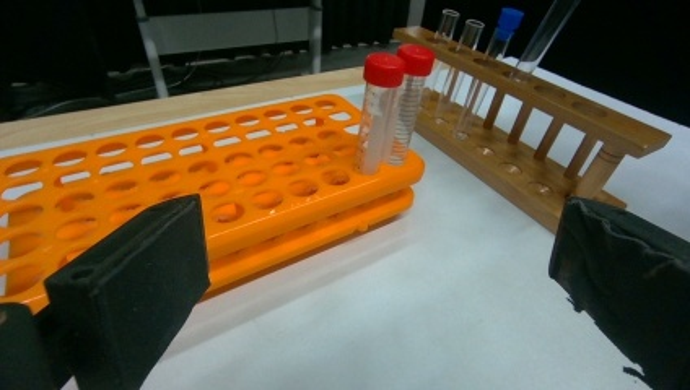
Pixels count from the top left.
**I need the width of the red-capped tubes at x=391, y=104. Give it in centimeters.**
2.2 cm

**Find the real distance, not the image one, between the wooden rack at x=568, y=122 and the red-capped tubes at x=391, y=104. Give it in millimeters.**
132 mm

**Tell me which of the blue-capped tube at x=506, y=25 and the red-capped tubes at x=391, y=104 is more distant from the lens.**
the blue-capped tube

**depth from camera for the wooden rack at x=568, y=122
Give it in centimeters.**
23.5 cm

